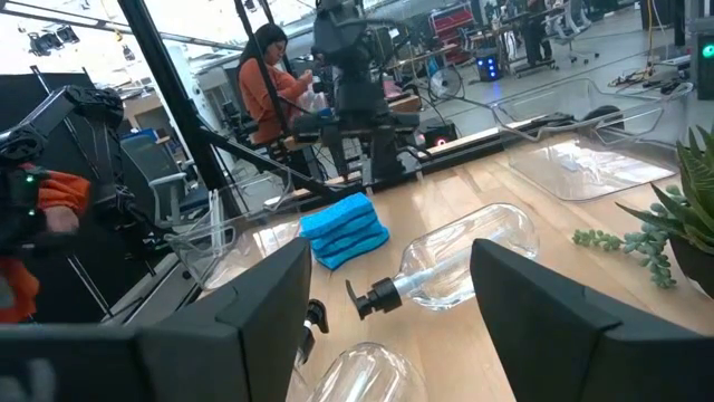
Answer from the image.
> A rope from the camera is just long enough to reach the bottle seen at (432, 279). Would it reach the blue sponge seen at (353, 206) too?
no
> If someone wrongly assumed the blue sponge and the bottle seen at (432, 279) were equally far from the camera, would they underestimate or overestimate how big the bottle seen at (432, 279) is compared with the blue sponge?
overestimate
